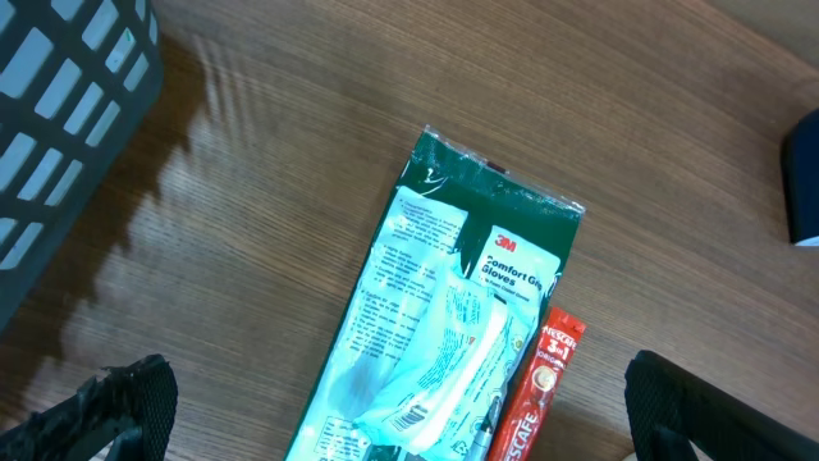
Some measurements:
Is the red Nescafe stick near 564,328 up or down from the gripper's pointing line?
Go down.
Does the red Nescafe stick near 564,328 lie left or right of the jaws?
Right, that's it.
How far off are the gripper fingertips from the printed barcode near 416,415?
approx 163 mm
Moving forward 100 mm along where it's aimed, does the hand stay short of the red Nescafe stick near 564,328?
yes
